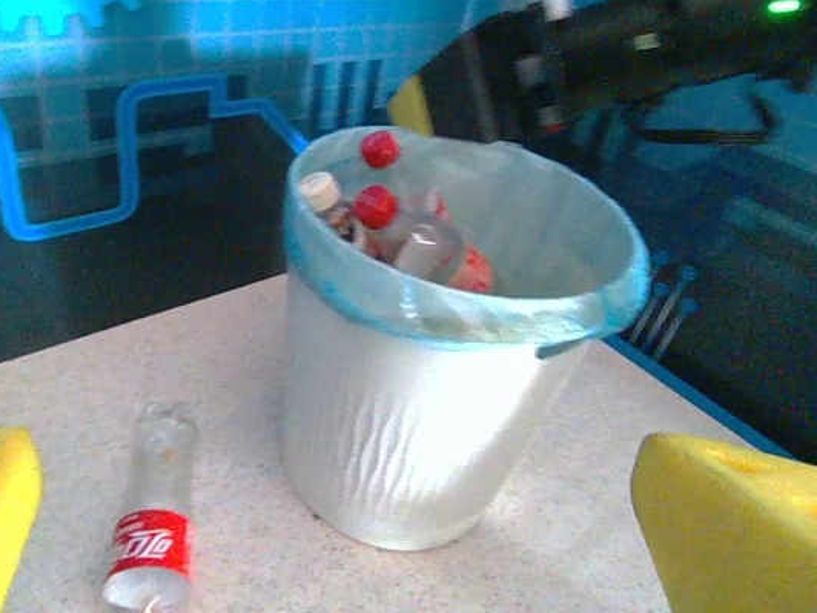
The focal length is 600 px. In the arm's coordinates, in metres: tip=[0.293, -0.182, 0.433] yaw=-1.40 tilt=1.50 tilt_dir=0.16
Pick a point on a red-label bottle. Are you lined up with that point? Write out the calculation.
Red-label bottle: at (151, 535)
Spot straight below the gripper: below the picture
Offset right in the picture ≈ -0.084 m
Offset up in the picture ≈ 0.202 m
Picture right, in the arm's axes = (cos(yaw), sin(yaw)) = (cos(-1.40), sin(-1.40)) = (0.170, -0.985)
Picture up, in the arm's axes = (-sin(yaw), cos(yaw)) = (0.985, 0.170)
Move = offset right × picture right + offset up × picture up = -0.084 × (0.170, -0.985) + 0.202 × (0.985, 0.170) = (0.185, 0.117) m
Goal = tip + move = (0.293, -0.182) + (0.185, 0.117) = (0.478, -0.065) m
Distance to move = √(0.185² + 0.117²) = 0.219 m
Lined up (within 0.02 m)? 0.219 ≥ 0.02, so no
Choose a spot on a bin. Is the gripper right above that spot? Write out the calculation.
Bin: at (426, 414)
Spot straight below the gripper: below the picture
Offset right in the picture ≈ 0.096 m
Offset up in the picture ≈ 0.228 m
Picture right, in the arm's axes = (cos(yaw), sin(yaw)) = (cos(-1.40), sin(-1.40)) = (0.170, -0.985)
Picture up, in the arm's axes = (-sin(yaw), cos(yaw)) = (0.985, 0.170)
Move = offset right × picture right + offset up × picture up = 0.096 × (0.170, -0.985) + 0.228 × (0.985, 0.170) = (0.241, -0.056) m
Goal = tip + move = (0.293, -0.182) + (0.241, -0.056) = (0.534, -0.238) m
Distance to move = √(0.241² + (-0.056)²) = 0.247 m
Lined up (within 0.02 m)? 0.247 ≥ 0.02, so no
